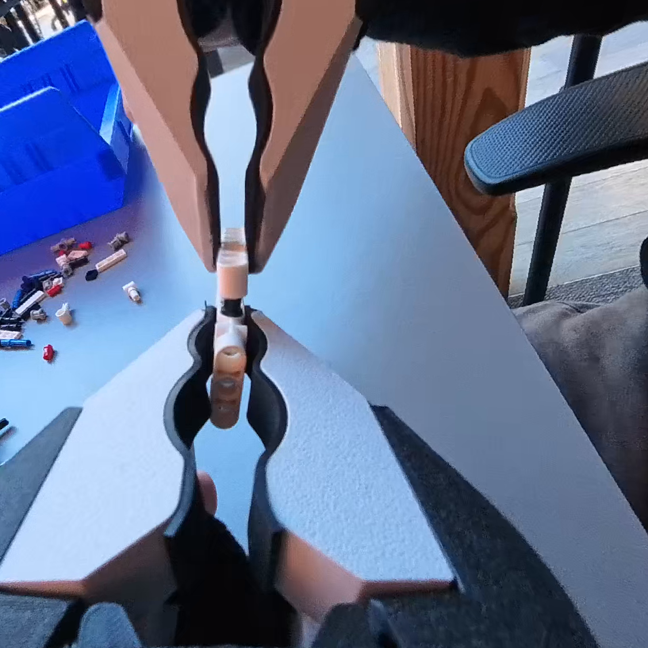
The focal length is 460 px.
What is the distance between pixel (627, 490) and pixel (460, 576), measured point to point, in centimetres? Roughly is fine. 27
How much distance separates the camera from pixel (502, 94), in centimetres? Roughly is fine. 77
how far past pixel (172, 505) is pixel (627, 490), depth-wise
Use centimetres. Roughly is fine. 22
Tell me the distance from the viewpoint to pixel (460, 576). Use centimetres. Roughly is fine. 7
how about pixel (361, 338), is it farther than 30 centimeters from the camera No.
